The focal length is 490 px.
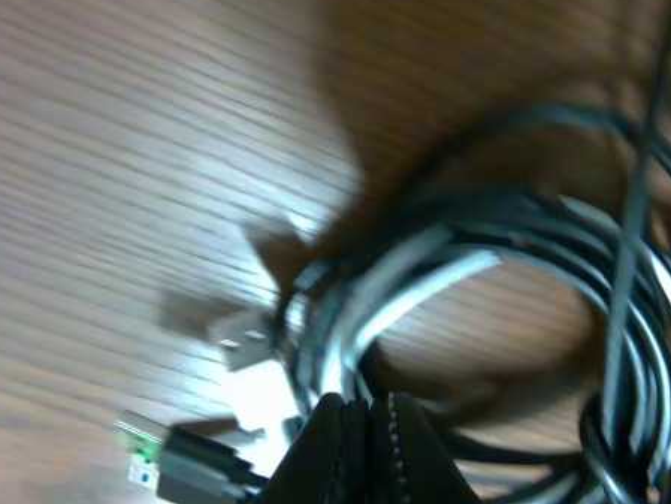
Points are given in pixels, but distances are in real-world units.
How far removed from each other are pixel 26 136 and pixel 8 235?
0.092 feet

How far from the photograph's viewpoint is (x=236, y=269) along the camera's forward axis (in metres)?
0.132

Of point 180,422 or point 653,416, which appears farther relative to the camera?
point 180,422

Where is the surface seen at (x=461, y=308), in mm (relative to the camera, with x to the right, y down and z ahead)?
(35, 16, 135)

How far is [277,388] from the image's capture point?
14.1 centimetres

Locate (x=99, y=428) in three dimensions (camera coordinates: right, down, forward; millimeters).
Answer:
(-75, 56, 159)

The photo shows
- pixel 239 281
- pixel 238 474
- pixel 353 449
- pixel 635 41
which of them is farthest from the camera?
pixel 238 474

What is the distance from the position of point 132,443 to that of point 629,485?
0.148 meters

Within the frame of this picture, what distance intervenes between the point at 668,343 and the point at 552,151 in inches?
2.34

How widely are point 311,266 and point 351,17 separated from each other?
2.42 inches

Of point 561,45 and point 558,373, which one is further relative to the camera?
point 558,373

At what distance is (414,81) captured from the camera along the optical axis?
0.357ft

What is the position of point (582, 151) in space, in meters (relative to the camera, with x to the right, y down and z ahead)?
(0.060, -0.024, 0.114)

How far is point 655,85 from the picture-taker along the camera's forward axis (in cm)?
10.6

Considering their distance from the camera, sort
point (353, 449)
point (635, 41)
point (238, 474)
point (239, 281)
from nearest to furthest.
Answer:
point (353, 449) < point (635, 41) < point (239, 281) < point (238, 474)

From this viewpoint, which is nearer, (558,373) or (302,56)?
(302,56)

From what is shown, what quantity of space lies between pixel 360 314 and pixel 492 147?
5.3 cm

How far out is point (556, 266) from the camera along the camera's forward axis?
0.382ft

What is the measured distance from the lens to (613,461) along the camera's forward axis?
0.122 metres

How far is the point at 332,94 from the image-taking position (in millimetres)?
111

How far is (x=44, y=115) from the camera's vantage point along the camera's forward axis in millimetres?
116

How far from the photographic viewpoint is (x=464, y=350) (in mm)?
141

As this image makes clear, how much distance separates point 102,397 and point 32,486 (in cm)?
5.2
